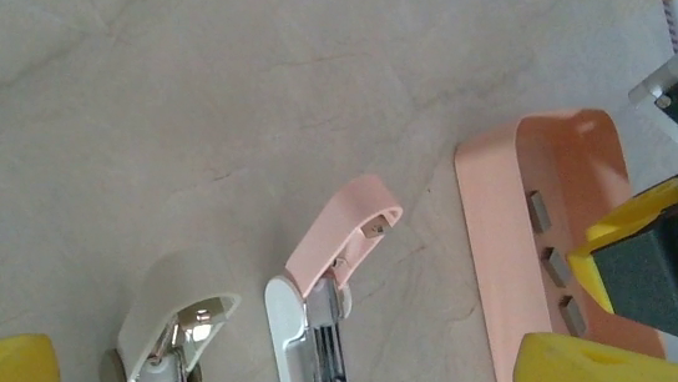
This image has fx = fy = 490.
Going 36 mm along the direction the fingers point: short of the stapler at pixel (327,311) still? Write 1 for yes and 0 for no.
1
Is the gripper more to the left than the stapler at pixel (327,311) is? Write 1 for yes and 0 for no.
1
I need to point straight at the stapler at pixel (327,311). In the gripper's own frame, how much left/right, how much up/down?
right: 18 mm, down: 65 mm
